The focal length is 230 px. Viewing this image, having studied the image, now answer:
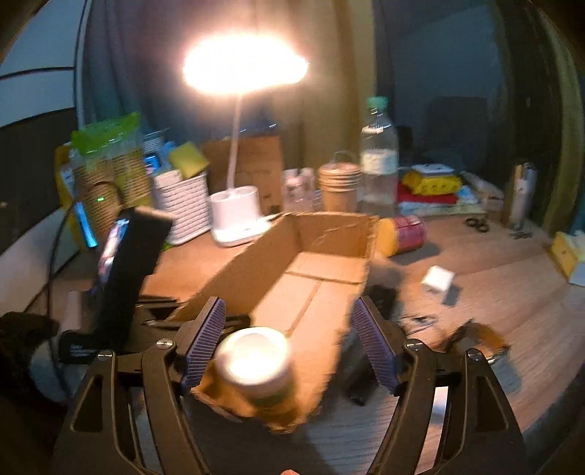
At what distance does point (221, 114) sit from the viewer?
45.6 centimetres

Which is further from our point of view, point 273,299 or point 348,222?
point 348,222

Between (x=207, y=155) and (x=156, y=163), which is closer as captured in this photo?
(x=207, y=155)

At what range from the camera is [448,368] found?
0.190 feet

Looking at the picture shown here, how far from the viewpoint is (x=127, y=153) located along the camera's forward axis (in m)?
0.274

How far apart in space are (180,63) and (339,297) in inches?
23.81

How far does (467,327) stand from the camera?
163 mm

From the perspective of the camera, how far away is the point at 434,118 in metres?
0.513

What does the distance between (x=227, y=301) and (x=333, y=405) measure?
14.2cm

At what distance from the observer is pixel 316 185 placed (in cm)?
39.6

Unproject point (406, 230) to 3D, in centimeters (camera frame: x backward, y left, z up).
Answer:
(-29.1, -16.6, 1.3)

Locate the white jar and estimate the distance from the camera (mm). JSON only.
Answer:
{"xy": [256, 362], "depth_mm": 101}

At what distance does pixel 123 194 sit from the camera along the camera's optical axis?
28.7cm

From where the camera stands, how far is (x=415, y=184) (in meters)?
0.433

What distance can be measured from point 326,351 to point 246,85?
31.8 cm

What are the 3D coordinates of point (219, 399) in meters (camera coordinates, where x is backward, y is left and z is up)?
(-0.150, 0.059, -0.136)

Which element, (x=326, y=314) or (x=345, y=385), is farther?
(x=326, y=314)

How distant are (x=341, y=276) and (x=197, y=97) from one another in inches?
19.98
